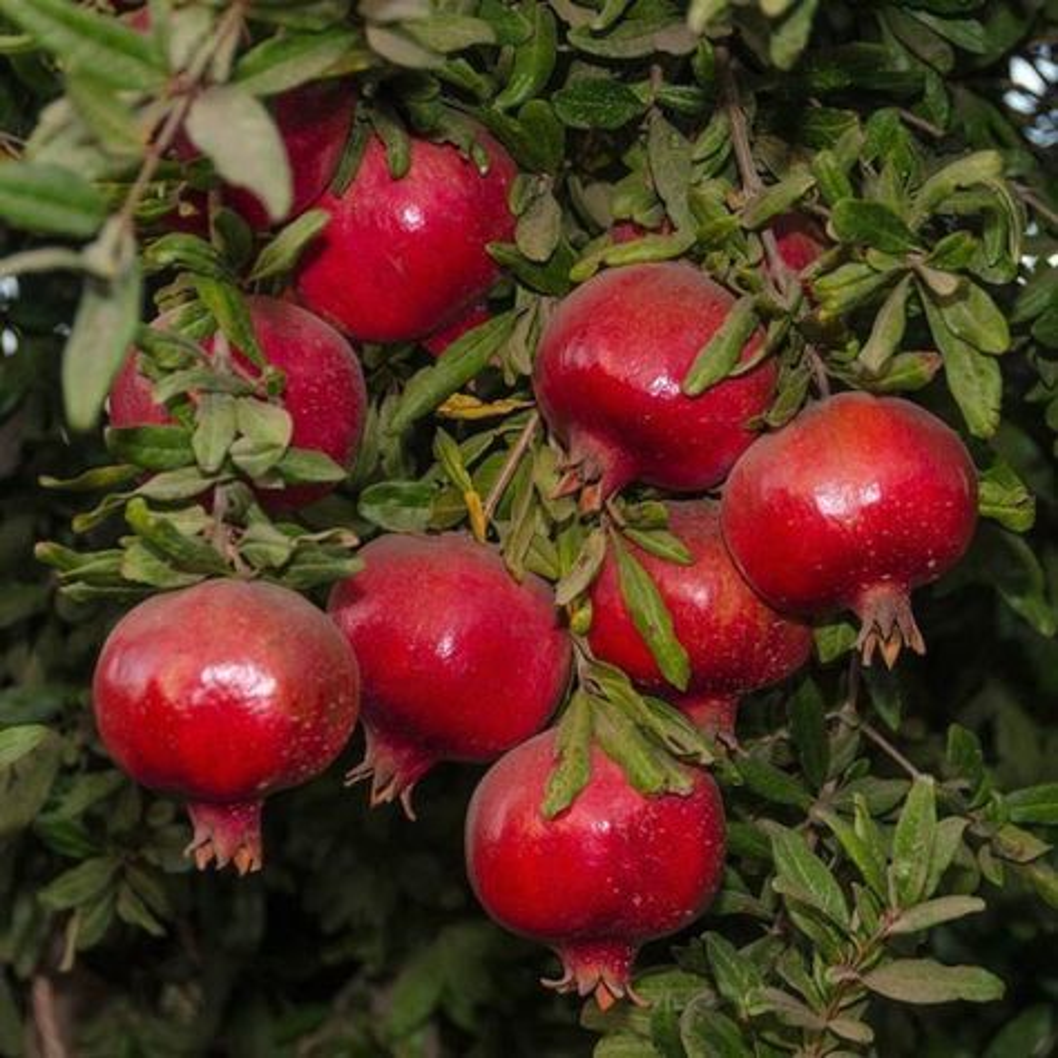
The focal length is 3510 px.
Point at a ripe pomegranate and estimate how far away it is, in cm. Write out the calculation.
Pixel: (226, 704)
Edges: (199, 867), (246, 581)
Apparent size = sqrt((246 - 199)^2 + (867 - 581)^2) = 290 px
Physical size: about 9.3 cm
Depth = focal length * physical size / apparent size = 3510 * 9.3 / 290 = 112.6 cm
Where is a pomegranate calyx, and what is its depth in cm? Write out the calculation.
Pixel: (597, 974)
Edges: (541, 978), (630, 978)
Apparent size = 630 - 541 = 89 px
Physical size: about 3.2 cm
Depth = focal length * physical size / apparent size = 3510 * 3.2 / 89 = 126.2 cm
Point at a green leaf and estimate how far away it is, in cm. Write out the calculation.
Pixel: (101, 338)
Edges: (74, 429), (130, 235)
Apparent size = sqrt((130 - 74)^2 + (429 - 235)^2) = 202 px
Physical size: about 5.5 cm
Depth = focal length * physical size / apparent size = 3510 * 5.5 / 202 = 95.6 cm
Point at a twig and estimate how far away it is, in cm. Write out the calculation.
Pixel: (510, 465)
Edges: (485, 523), (536, 411)
Apparent size = sqrt((536 - 485)^2 + (523 - 411)^2) = 123 px
Physical size: about 4.4 cm
Depth = focal length * physical size / apparent size = 3510 * 4.4 / 123 = 125.6 cm
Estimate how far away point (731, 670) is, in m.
1.247
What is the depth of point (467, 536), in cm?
126.7
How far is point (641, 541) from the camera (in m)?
1.235
